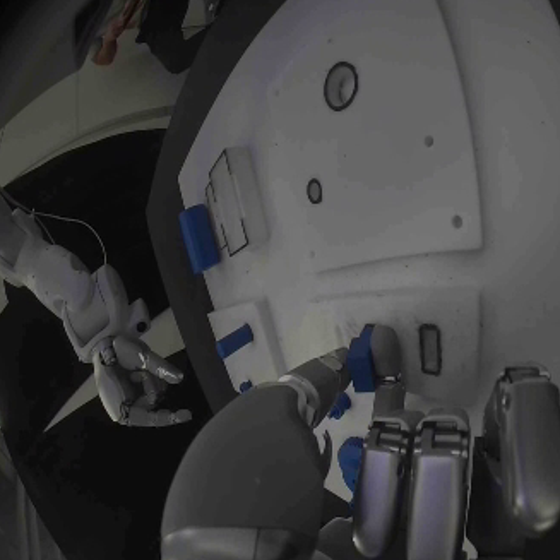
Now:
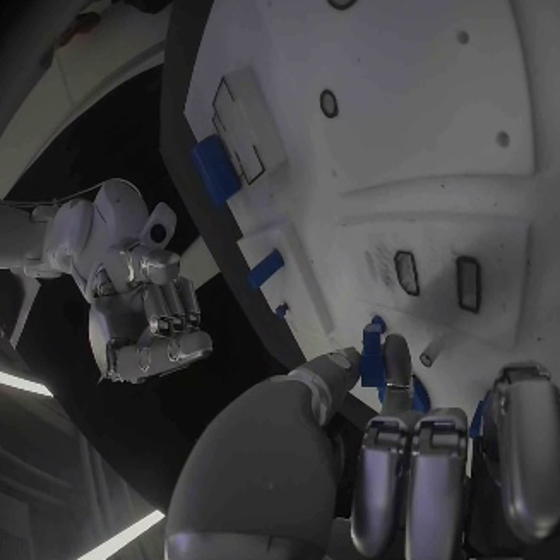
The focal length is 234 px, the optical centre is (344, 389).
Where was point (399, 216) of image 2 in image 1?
[368, 294]
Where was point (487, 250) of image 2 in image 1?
[445, 317]
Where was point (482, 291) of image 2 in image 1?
[442, 355]
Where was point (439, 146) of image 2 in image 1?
[405, 230]
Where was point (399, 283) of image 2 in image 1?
hidden
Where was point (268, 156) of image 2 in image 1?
[252, 231]
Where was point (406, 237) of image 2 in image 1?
[374, 311]
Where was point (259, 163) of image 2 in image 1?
[244, 236]
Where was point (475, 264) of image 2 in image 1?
[435, 330]
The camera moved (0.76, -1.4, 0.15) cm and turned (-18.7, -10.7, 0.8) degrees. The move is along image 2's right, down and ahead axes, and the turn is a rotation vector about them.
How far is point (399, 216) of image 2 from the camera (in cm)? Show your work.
Same point in image 1: (368, 294)
Lens distortion: too large to triangulate
Estimated depth ~ 10.5 cm
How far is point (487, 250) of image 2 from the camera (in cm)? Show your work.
Same point in image 1: (445, 317)
Lens distortion: too large to triangulate
Estimated depth ~ 7.8 cm
